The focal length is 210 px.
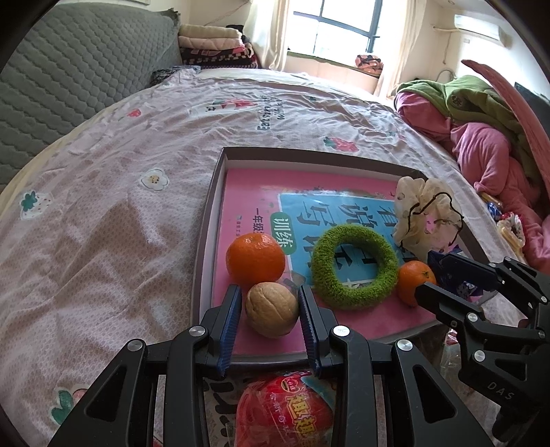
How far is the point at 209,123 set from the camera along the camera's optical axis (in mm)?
334

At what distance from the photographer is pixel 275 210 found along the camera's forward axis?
0.209 metres

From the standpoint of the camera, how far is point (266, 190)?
9.02 inches

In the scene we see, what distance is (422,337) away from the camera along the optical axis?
12.6 centimetres

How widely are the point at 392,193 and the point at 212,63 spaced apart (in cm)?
175.0

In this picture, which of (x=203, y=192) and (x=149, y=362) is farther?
(x=203, y=192)

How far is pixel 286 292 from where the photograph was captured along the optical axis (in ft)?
0.368

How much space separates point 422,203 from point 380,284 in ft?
0.338

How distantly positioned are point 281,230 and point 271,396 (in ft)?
0.465

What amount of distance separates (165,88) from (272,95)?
0.355 metres

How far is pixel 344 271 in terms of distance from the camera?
0.543ft

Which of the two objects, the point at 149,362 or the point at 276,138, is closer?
the point at 149,362

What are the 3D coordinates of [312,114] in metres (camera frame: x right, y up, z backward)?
(0.097, 0.291, -0.444)

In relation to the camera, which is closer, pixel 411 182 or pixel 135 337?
pixel 135 337

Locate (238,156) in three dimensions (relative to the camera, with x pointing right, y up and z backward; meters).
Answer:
(-0.041, 0.096, -0.242)

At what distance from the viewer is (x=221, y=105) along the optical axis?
1.341 ft

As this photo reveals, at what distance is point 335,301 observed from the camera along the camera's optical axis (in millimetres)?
134

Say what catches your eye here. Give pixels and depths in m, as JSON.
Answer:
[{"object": "walnut", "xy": [271, 309], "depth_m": 0.106}, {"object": "large orange", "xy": [255, 259], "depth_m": 0.132}, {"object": "grey-rimmed tray", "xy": [206, 240], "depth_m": 0.148}]
